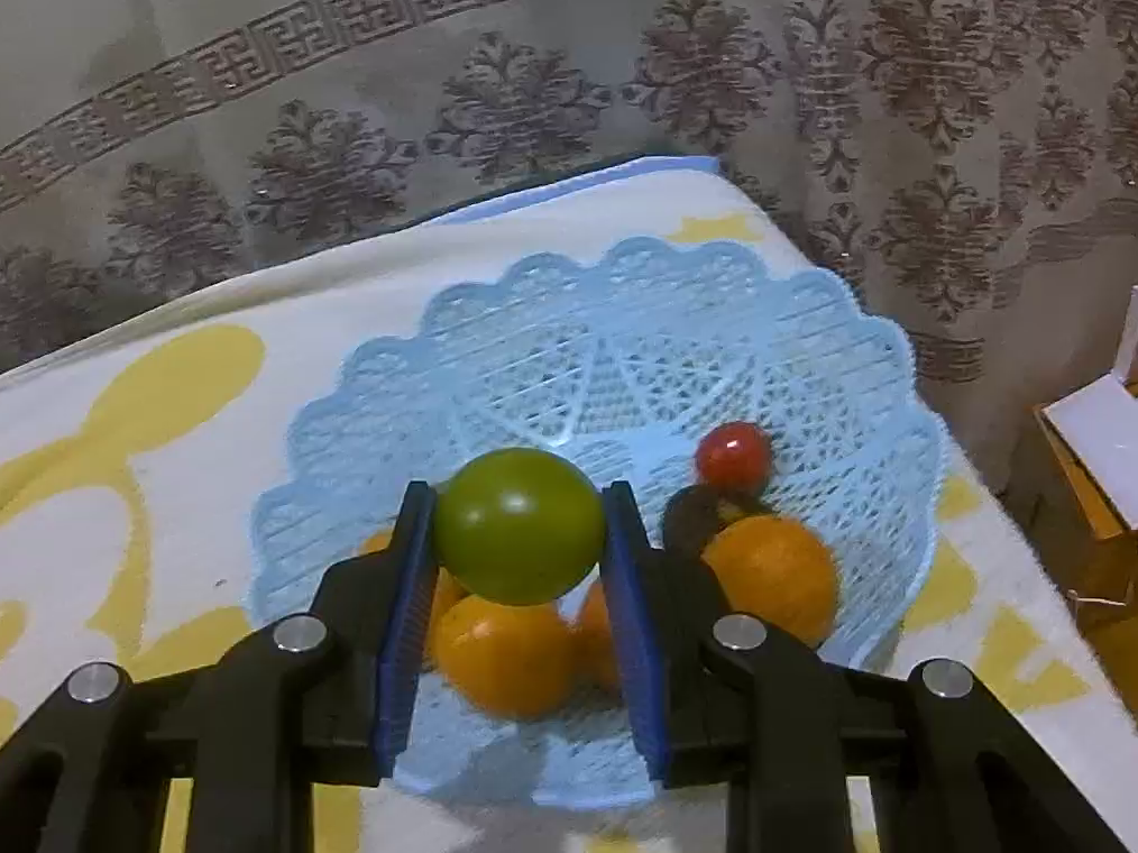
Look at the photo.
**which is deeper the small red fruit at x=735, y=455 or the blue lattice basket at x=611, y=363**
blue lattice basket

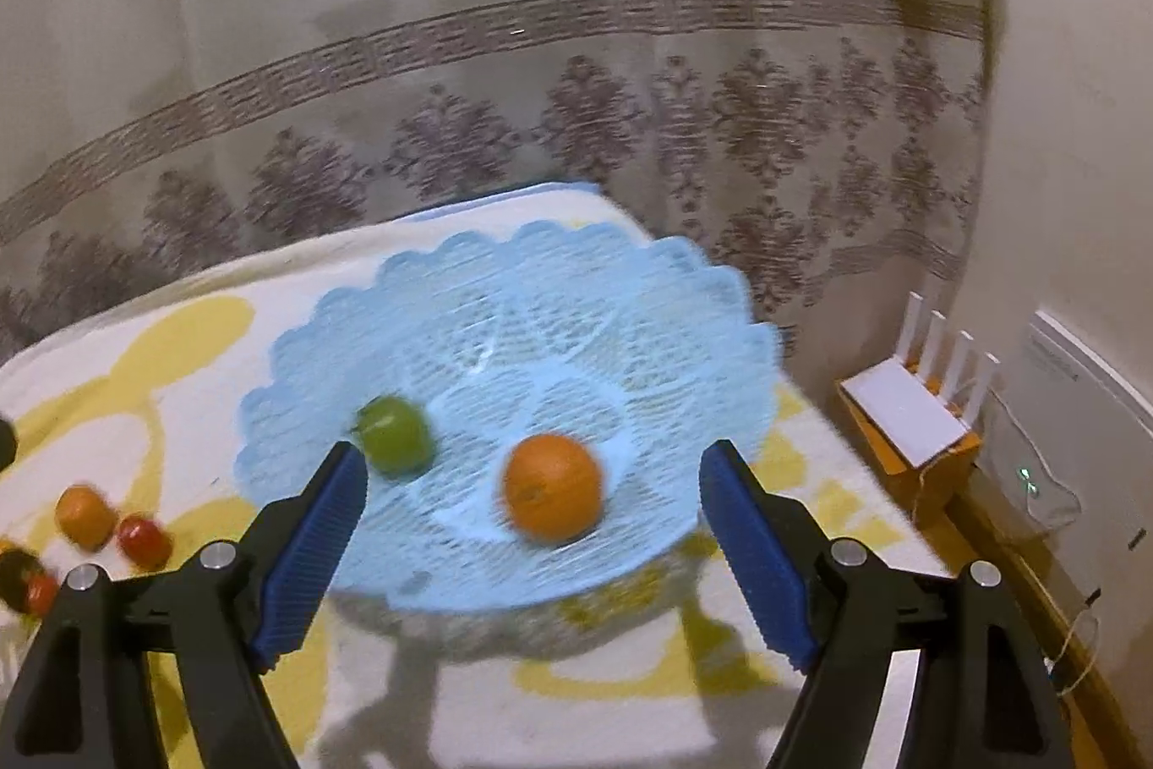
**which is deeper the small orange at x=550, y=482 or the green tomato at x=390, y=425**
green tomato

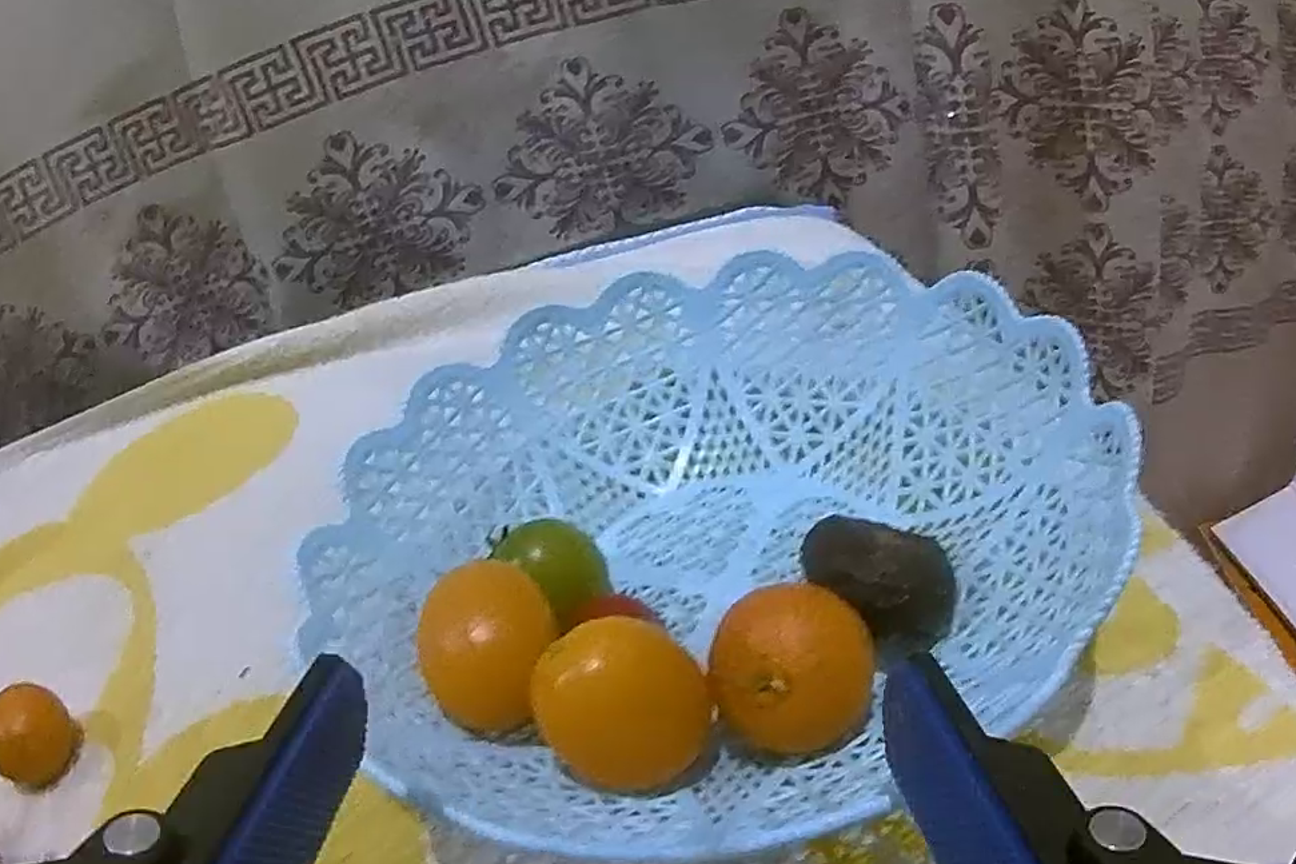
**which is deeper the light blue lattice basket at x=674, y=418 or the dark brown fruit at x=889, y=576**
light blue lattice basket

